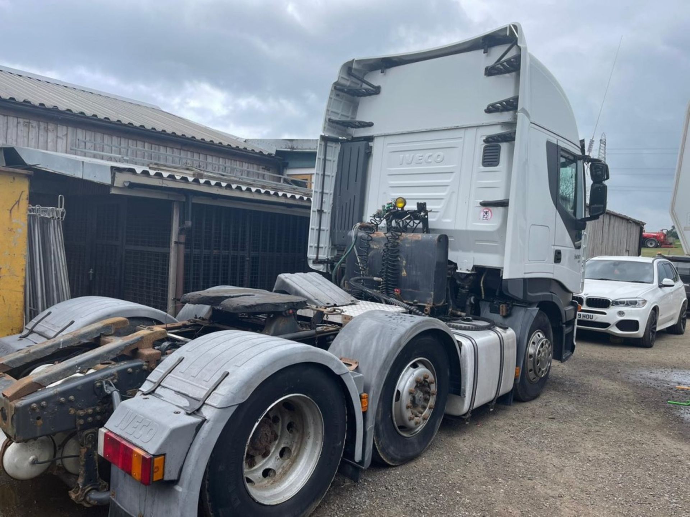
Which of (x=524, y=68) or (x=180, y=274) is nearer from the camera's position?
(x=524, y=68)

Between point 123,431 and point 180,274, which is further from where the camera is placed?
point 180,274

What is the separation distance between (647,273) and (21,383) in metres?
10.9

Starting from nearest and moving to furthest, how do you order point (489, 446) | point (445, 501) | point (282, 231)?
point (445, 501) → point (489, 446) → point (282, 231)

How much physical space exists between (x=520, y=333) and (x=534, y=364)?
51 centimetres

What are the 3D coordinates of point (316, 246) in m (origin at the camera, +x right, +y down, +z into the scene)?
(-0.33, -0.14, 6.34)

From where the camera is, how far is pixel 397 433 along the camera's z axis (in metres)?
3.87

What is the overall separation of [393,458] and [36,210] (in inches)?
188

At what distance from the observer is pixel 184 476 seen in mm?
2404

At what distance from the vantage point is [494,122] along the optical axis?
17.3 feet

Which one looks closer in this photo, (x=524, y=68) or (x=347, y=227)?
(x=524, y=68)

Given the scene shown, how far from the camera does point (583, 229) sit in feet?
20.4

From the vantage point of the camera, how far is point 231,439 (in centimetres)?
259

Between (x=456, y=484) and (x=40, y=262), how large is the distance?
16.5ft

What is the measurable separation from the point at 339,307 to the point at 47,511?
2511 millimetres

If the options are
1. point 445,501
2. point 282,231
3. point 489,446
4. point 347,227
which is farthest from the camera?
point 282,231

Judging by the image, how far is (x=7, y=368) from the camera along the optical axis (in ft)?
10.7

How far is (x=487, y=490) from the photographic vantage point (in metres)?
3.64

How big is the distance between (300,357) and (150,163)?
652 centimetres

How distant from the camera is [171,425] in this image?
7.89 ft

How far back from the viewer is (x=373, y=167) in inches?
240

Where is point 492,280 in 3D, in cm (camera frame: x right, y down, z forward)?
(149, 22, 546)

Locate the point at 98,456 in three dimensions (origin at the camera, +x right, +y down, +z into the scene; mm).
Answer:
(-1278, 1028, 2787)
